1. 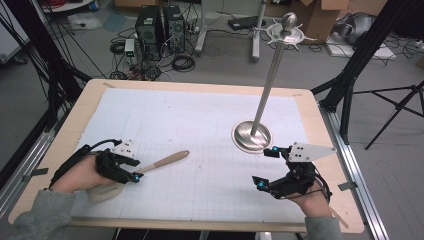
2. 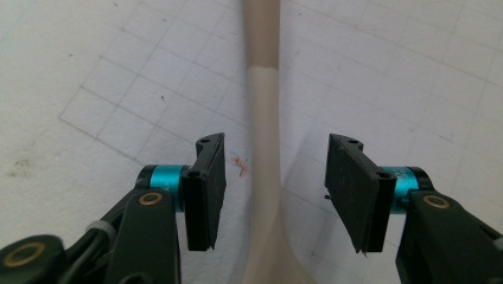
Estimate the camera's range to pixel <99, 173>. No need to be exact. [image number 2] Approximately 0.13 meters.
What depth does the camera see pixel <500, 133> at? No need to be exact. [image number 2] Depth: 0.13 meters.
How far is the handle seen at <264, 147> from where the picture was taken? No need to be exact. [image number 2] I'd estimate 0.13 meters.
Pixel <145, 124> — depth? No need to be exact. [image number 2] Around 0.13 meters.
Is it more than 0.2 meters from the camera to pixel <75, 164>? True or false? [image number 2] False.
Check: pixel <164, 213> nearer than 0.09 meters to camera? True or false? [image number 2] True.
